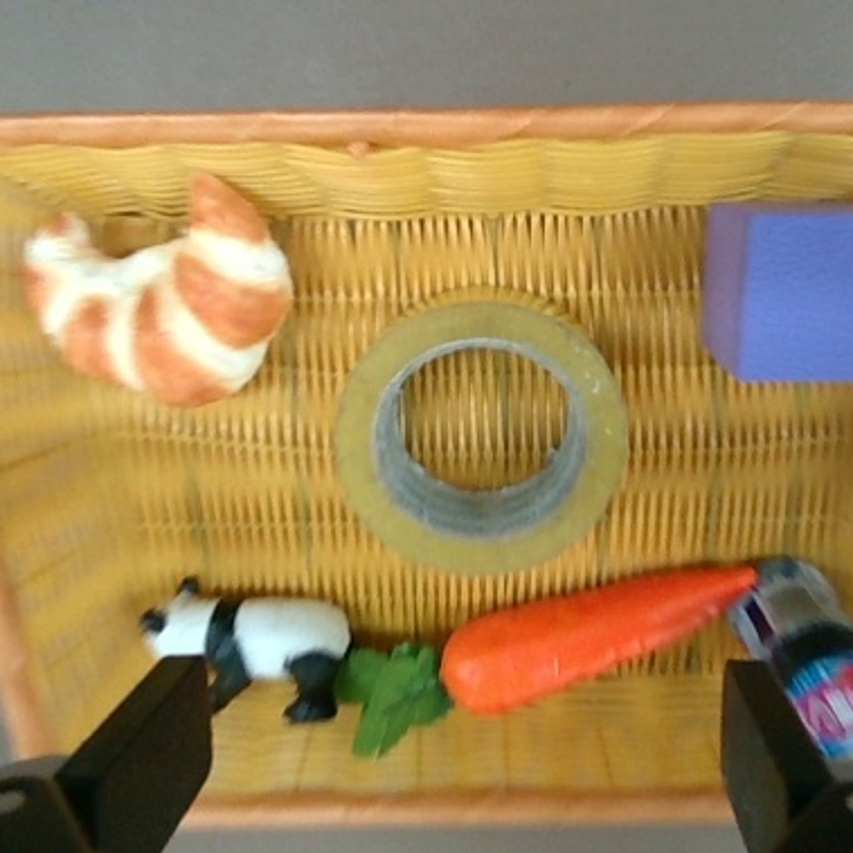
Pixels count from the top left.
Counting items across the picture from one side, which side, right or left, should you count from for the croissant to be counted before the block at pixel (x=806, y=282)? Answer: left
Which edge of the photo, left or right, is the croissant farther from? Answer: right
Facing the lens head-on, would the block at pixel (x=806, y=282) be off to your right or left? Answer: left
